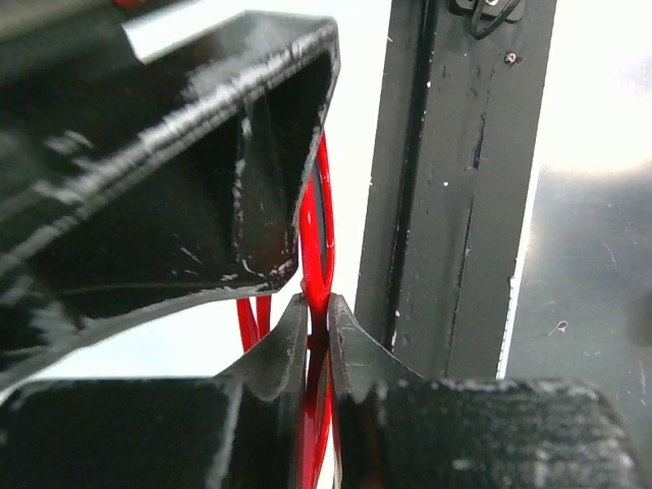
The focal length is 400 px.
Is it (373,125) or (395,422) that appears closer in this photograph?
(395,422)

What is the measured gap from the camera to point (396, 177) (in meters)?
0.358

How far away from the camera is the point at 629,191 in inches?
16.68

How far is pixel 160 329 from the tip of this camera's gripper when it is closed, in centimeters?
22.9

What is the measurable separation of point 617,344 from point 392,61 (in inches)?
15.78

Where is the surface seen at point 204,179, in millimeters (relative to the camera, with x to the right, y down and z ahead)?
(-24, -13, 75)

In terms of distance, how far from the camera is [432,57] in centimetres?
34.7

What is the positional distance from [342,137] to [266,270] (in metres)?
0.258

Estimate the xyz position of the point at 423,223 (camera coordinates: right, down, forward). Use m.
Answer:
(0.087, -0.022, 0.370)

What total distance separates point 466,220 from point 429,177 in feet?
0.186

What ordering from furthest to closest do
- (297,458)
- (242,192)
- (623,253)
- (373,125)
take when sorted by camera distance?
(623,253), (373,125), (242,192), (297,458)

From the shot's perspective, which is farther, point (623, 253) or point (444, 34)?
point (623, 253)

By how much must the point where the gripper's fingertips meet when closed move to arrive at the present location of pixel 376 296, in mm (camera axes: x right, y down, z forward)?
(45, 28, 219)

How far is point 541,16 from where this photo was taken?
0.366 m

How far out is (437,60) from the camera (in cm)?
34.8

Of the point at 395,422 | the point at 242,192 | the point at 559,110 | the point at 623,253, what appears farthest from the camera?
the point at 623,253

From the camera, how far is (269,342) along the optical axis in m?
0.096

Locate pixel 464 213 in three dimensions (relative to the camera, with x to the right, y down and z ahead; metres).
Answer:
(0.128, -0.032, 0.378)

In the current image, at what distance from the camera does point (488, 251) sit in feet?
1.274

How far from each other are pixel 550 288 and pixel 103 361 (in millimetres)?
428

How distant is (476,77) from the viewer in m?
0.356

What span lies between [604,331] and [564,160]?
201mm

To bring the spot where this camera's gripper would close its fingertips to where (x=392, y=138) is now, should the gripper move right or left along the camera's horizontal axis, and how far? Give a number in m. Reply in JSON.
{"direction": "right", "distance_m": 0.058}

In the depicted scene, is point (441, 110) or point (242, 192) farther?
point (441, 110)

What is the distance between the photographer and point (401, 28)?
341 mm

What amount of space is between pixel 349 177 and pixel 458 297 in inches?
6.24

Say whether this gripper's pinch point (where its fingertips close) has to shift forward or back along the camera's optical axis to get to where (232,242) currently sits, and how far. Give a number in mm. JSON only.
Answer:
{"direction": "back", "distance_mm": 61}
